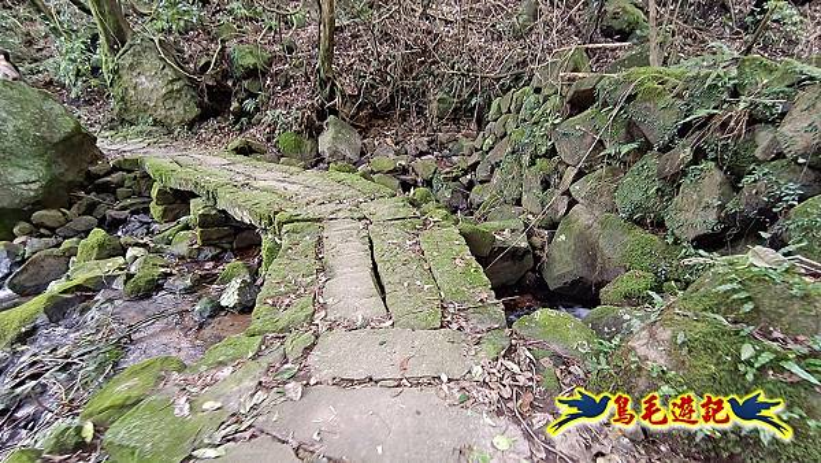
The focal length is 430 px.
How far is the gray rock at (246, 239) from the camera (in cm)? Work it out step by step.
Edges: (232, 243), (261, 238)
Actual size ≈ 33.1 cm
Size in pixels = √((261 − 232)² + (243 − 238)²) = 29 px
Depth = focal length × actual size ÷ size in pixels = 430 × 33.1 ÷ 29 = 490.8 cm
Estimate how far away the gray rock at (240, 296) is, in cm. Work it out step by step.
Edges: (220, 294), (257, 294)
Actual size ≈ 30.2 cm
Size in pixels = 257 − 220 = 37 px
Depth = focal length × actual size ÷ size in pixels = 430 × 30.2 ÷ 37 = 351.0 cm
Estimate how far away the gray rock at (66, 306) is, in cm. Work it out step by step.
Edges: (49, 322), (80, 295)
Actual size ≈ 35.1 cm
Size in pixels = √((80 − 49)² + (322 − 295)²) = 41 px
Depth = focal length × actual size ÷ size in pixels = 430 × 35.1 ÷ 41 = 368.1 cm
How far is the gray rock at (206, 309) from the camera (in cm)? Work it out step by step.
Edges: (193, 308), (220, 308)
Actual size ≈ 22.0 cm
Size in pixels = 220 − 193 = 27 px
Depth = focal length × actual size ÷ size in pixels = 430 × 22.0 ÷ 27 = 350.4 cm
